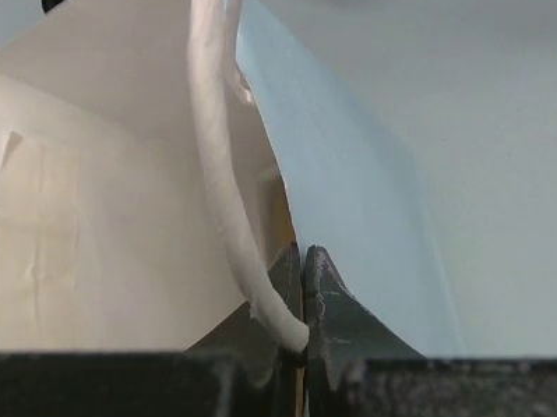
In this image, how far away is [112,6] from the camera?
0.23 metres

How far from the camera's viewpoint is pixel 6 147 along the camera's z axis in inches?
10.01

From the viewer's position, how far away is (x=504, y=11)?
444 millimetres

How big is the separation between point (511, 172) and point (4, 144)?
343 millimetres

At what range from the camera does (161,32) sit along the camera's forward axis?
0.780 feet

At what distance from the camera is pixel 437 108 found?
1.439 feet

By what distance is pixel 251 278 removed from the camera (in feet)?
0.32

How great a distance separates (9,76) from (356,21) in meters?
0.31

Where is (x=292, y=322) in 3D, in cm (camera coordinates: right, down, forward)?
(0.2, 1.9, 9.2)

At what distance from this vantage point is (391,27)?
467 millimetres

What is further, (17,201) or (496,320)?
(496,320)

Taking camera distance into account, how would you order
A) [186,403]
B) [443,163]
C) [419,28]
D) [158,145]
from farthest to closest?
[419,28], [443,163], [158,145], [186,403]

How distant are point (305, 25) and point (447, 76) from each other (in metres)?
0.14

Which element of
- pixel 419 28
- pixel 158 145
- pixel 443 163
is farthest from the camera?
pixel 419 28

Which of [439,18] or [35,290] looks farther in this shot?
[439,18]

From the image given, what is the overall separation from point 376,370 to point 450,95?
0.44 meters

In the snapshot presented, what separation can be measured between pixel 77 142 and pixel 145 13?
0.256 ft

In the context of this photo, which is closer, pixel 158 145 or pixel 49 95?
pixel 49 95

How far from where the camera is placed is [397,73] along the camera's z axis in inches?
17.93

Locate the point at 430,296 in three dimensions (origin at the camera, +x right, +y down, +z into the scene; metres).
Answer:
(0.110, 0.063, 0.388)

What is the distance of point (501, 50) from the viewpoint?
436mm

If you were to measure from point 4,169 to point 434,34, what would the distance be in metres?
0.35

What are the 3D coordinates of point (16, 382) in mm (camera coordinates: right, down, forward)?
(-16, 11, 35)
